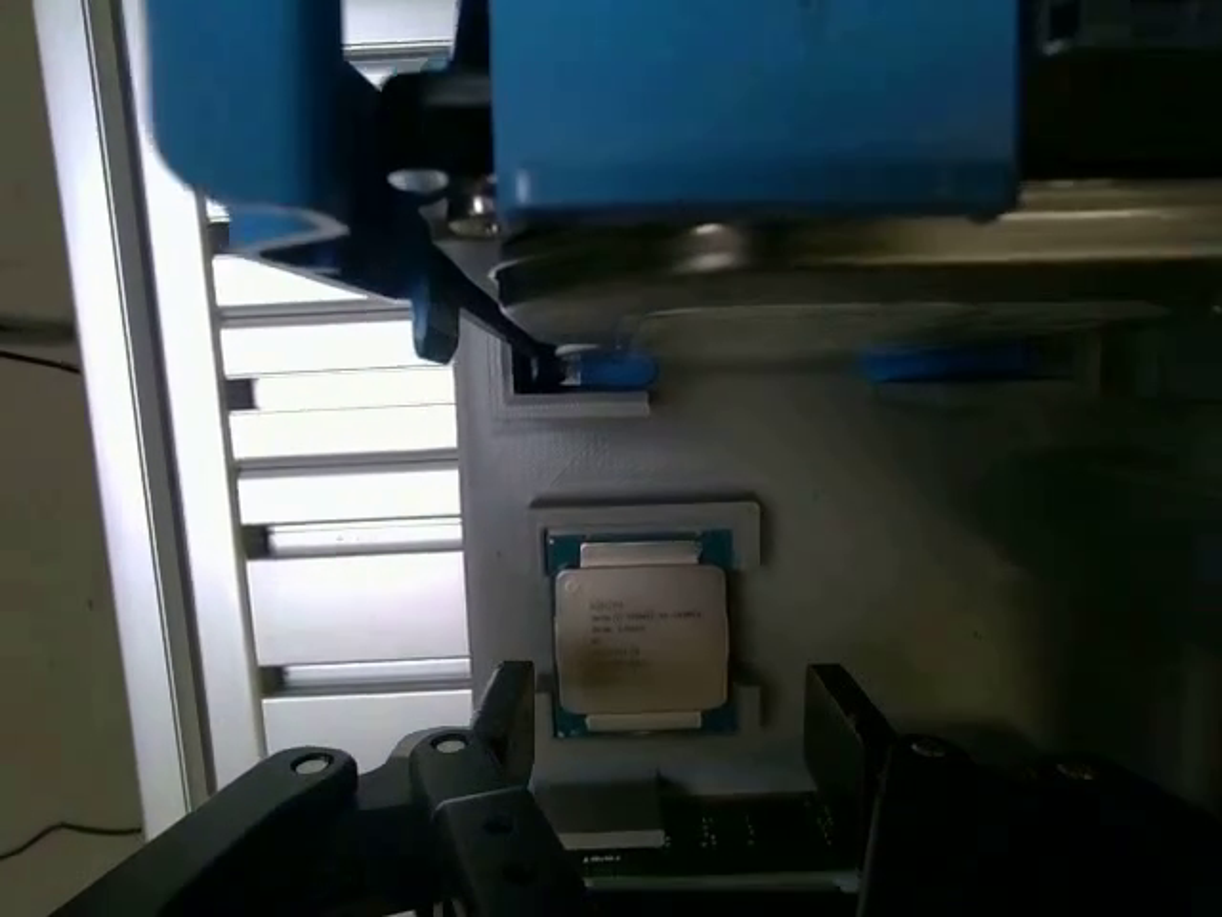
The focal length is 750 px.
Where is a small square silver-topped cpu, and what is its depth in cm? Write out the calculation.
Pixel: (642, 631)
Endpoints: (557, 642), (728, 637)
Span in pixels = √((728 - 557)² + (642 - 637)²) = 171 px
True span ≈ 4.2 cm
Depth = focal length · true span / span in pixels = 750 · 4.2 / 171 = 18.4 cm
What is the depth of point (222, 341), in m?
0.20
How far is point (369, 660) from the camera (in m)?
0.21
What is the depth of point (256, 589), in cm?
20.4
